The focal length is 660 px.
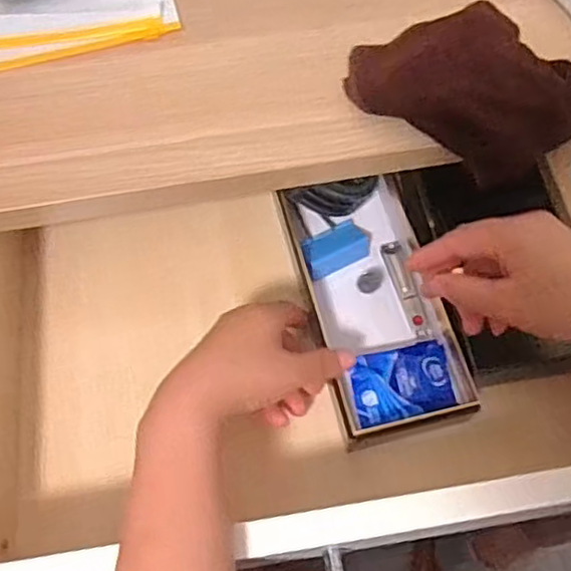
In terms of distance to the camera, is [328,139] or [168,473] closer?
[168,473]

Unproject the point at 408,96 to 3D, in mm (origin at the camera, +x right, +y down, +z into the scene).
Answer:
(83, -127, 436)

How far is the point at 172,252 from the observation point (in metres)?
0.539

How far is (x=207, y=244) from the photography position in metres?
0.543

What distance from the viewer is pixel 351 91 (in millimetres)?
452

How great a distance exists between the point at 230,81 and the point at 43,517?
1.084 ft

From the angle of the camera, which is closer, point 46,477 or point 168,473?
point 168,473

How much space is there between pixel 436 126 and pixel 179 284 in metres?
0.236

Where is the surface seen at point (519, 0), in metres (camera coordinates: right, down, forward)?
(0.175, -0.213, 0.485)

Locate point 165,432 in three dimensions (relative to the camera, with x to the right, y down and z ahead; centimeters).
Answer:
(-6.3, 7.6, 34.8)

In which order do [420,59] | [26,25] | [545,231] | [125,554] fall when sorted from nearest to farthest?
[125,554] → [545,231] → [420,59] → [26,25]

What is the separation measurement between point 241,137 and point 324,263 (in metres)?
0.128

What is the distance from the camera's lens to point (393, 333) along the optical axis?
50.7 centimetres

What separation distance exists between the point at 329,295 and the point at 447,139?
0.152 meters

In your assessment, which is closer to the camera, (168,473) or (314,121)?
(168,473)

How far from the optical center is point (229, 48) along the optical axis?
483 millimetres

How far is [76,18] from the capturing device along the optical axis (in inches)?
19.13

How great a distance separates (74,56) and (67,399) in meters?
0.257

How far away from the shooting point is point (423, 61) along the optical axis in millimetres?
431

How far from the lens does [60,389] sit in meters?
0.492

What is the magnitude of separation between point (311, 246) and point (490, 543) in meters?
0.466

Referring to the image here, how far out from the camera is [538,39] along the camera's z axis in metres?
0.472

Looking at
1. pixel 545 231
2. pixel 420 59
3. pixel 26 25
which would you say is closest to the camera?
pixel 545 231
